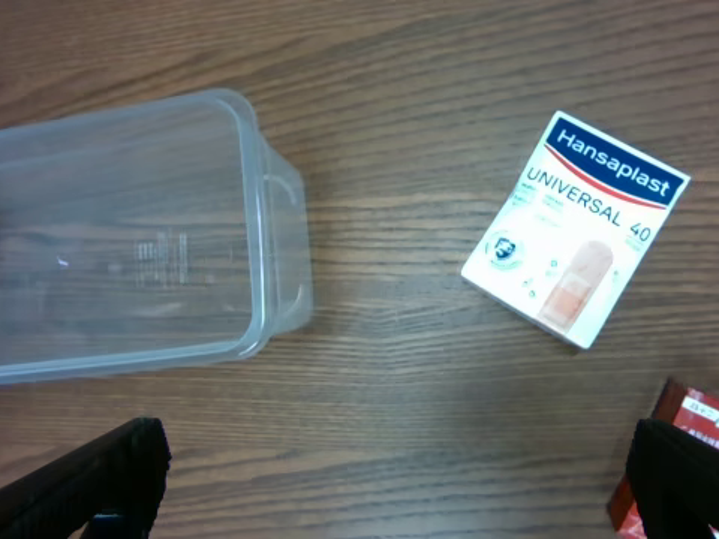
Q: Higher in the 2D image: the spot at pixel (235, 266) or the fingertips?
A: The spot at pixel (235, 266).
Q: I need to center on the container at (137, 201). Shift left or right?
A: left
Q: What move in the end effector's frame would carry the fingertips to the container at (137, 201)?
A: Left: 18.9 centimetres, down: 3.2 centimetres, forward: 27.1 centimetres.
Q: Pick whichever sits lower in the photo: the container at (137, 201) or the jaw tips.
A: The jaw tips.
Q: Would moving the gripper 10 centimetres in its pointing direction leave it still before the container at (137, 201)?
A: Yes.
